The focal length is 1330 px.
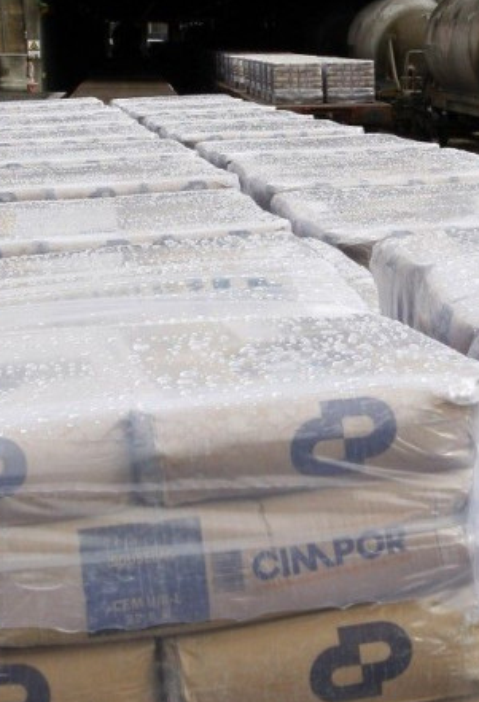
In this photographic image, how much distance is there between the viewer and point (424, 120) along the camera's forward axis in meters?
21.9

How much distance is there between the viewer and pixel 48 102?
39.3 ft

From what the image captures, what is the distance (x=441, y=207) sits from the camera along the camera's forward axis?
4678mm

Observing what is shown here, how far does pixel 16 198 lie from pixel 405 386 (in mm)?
3679

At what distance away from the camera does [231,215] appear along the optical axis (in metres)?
4.43

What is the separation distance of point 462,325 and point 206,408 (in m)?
0.88

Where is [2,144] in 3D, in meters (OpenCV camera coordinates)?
(-1.34, -1.18, 7.61)

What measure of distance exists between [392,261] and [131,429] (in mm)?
1612

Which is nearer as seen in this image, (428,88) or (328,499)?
(328,499)

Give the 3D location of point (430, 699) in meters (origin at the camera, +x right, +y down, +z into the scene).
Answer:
(0.31, 0.57, 2.22)

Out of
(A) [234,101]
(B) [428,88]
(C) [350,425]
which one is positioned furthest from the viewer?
(B) [428,88]

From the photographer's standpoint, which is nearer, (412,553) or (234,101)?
(412,553)

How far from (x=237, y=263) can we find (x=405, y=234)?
68cm

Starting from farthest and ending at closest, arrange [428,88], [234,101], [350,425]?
[428,88] → [234,101] → [350,425]

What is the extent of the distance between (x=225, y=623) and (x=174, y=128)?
7.06m

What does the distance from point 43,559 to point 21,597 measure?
0.22ft

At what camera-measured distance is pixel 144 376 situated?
7.32 feet

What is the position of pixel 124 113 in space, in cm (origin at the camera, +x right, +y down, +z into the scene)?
(-91, -189, 1057)

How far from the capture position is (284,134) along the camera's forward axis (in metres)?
8.02

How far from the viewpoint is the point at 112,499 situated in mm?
2088

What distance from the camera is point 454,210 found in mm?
4598

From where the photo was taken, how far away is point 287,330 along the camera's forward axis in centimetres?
248

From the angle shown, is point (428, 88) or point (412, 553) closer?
point (412, 553)
